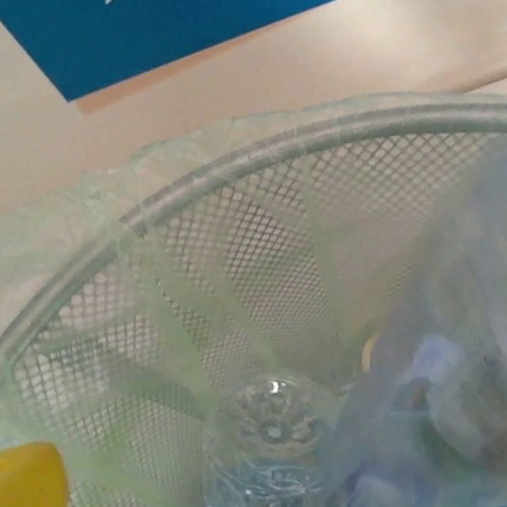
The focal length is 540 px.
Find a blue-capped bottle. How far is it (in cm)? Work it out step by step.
Location: (264, 488)
Edge pixels: (204, 482), (324, 487)
Size in the image = sqrt((324 - 204)^2 + (487 - 482)^2) = 120 px
Physical size ≈ 5.5 cm
Depth = focal length * physical size / size in the image = 540 * 5.5 / 120 = 24.8 cm
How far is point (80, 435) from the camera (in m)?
0.172
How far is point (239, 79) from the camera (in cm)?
40.6
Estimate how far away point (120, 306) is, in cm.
15.5
